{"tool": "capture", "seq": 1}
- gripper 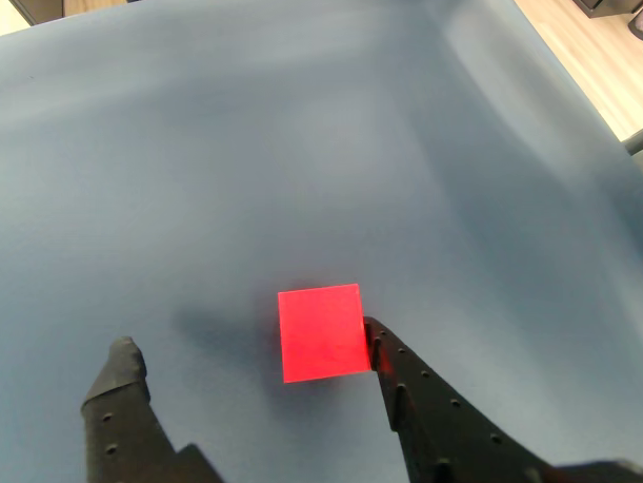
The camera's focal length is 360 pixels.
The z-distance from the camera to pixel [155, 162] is 0.187 m.
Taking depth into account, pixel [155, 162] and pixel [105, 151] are 0.027 m apart.
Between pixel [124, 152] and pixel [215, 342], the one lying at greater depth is pixel [124, 152].
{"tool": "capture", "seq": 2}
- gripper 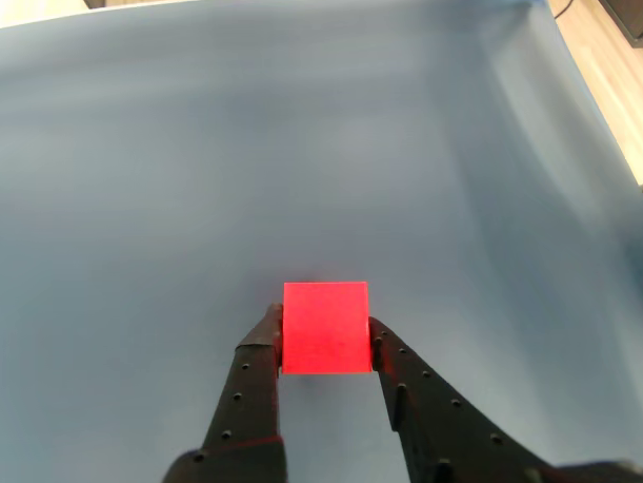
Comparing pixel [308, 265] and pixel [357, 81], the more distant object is pixel [357, 81].
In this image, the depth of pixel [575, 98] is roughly 0.237 m.
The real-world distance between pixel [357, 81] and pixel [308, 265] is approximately 0.128 m.
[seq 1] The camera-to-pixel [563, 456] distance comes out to 0.149 m.
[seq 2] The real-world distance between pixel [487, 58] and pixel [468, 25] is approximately 0.028 m.
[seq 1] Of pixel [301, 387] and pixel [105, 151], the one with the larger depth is pixel [105, 151].
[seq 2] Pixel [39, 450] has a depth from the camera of 0.160 m.
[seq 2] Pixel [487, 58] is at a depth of 0.246 m.
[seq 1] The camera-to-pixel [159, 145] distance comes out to 0.189 m.
